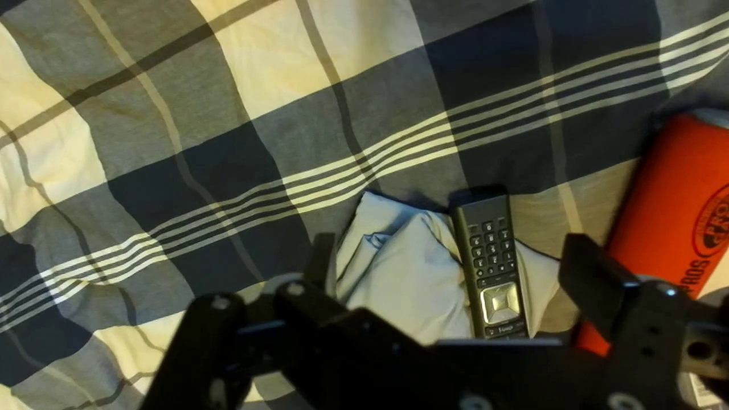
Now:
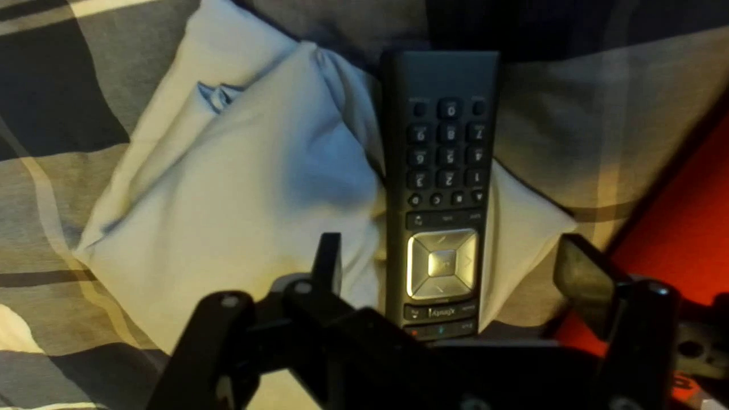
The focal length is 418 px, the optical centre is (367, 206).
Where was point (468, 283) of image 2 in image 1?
[517, 311]
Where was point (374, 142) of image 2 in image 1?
[454, 249]
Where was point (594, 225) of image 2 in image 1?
hidden
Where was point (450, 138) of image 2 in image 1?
[491, 240]
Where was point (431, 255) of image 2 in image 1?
[494, 299]
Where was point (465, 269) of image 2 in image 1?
[513, 303]
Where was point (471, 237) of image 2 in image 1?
[513, 286]
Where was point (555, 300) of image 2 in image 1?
[573, 312]
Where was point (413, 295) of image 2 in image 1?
[488, 322]
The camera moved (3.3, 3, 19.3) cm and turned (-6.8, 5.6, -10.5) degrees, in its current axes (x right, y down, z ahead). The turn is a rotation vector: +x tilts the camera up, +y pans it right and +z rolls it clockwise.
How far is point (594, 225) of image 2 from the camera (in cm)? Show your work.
Same point in image 1: hidden, so can't triangulate
Depth by eye ~ 21.2 cm
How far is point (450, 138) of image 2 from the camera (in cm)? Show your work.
Same point in image 1: (491, 240)
Lens distortion: small
Corrected for the turn = (491, 240) rotated by (6.8, -5.6, 10.5) degrees = (444, 208)
Parallax in y = 208 - 138 = 70 px
Pixels from centre = 208 - 206 = 2 px
Depth = (focal length * move down - pixels from centre * move ahead) / parallax = (418 * 3 - 2 * 19.3) / 70 = (1254 - 38.6) / 70 = 1215.4 / 70 = 17.4 cm
